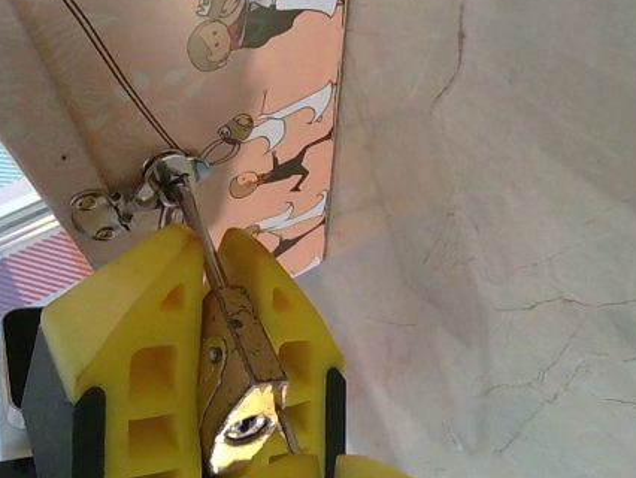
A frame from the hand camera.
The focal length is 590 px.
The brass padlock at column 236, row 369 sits 0.11 metres from the camera.
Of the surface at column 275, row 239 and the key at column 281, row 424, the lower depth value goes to the key at column 281, row 424.
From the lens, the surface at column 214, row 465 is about 0.12 metres away.
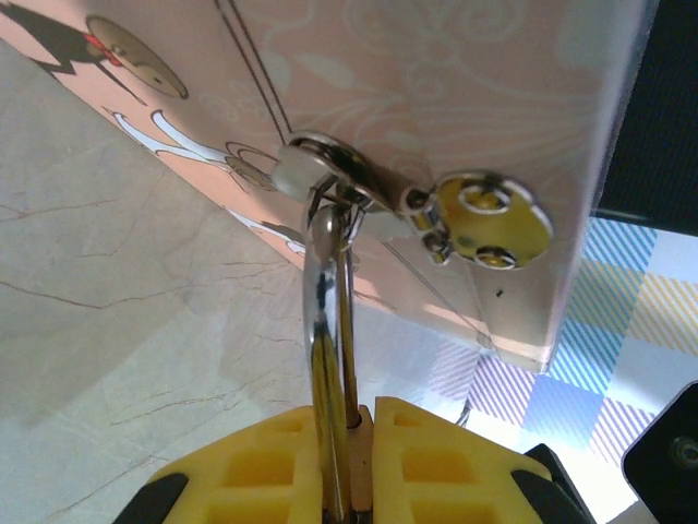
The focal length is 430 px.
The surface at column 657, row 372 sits 0.55 metres from the camera.
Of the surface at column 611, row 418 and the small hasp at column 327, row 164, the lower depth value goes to the small hasp at column 327, row 164.
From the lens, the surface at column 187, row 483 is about 0.06 metres away.
